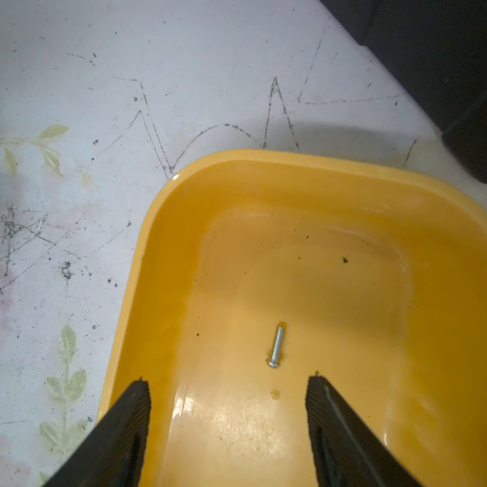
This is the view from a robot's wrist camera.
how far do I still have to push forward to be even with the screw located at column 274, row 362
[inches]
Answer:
Approximately 2.4 in
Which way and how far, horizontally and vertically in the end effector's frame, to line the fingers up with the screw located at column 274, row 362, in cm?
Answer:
Right by 3.0 cm, down by 5.5 cm
